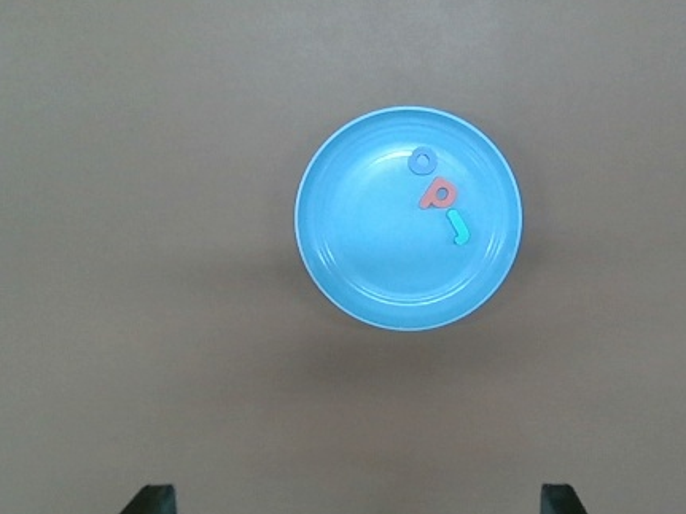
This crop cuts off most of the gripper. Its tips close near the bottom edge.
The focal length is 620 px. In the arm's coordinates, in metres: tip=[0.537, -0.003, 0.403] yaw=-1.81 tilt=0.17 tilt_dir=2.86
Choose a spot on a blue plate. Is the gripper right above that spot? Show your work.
Blue plate: pixel (406, 201)
Where the gripper would land: (391, 221)
Offset right in the picture ≈ 0.014 m
Offset up in the picture ≈ 0.018 m
Picture right, in the arm's axes = (cos(yaw), sin(yaw)) = (cos(-1.81), sin(-1.81)) = (-0.237, -0.972)
Picture up, in the arm's axes = (-sin(yaw), cos(yaw)) = (0.972, -0.237)
Move = offset right × picture right + offset up × picture up = 0.014 × (-0.237, -0.972) + 0.018 × (0.972, -0.237) = (0.014, -0.018) m
Target = tip + move = (0.537, -0.003) + (0.014, -0.018) = (0.551, -0.021) m
Distance to move = √(0.014² + (-0.018)²) = 0.023 m
Lined up (within 0.02 m)? 0.023 ≥ 0.02, so no
